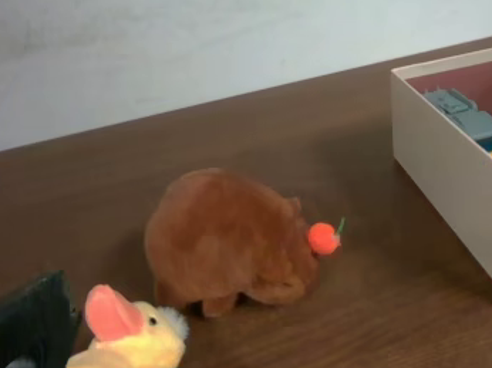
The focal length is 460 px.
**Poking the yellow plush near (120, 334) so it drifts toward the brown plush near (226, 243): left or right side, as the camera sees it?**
left

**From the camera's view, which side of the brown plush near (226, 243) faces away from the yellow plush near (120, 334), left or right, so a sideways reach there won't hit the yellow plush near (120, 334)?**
right

